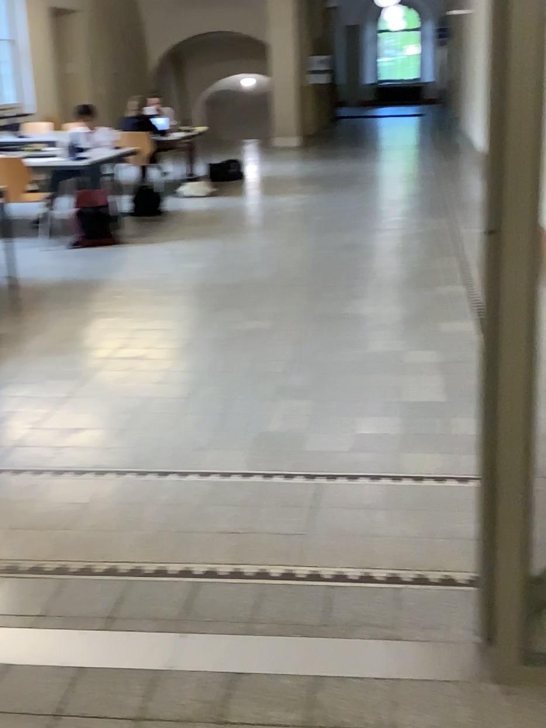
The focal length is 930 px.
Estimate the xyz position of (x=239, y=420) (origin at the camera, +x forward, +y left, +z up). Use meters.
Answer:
(4.09, 0.14, -0.25)

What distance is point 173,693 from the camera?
7.73ft

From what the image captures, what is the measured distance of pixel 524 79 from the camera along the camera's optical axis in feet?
6.30

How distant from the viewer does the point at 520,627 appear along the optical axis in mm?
2372

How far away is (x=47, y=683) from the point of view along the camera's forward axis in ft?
7.93

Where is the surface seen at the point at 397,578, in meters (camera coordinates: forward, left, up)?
(2.79, -0.37, -0.63)

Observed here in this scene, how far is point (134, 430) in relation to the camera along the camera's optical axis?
4048 millimetres

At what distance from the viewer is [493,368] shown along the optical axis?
215 centimetres

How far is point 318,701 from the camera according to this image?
2.30m

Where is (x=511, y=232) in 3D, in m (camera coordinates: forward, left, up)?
(2.02, -0.53, 0.29)

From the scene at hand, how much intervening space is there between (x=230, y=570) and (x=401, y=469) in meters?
0.91

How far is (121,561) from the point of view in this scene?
9.76 feet

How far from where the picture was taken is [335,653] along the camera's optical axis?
2.47 meters
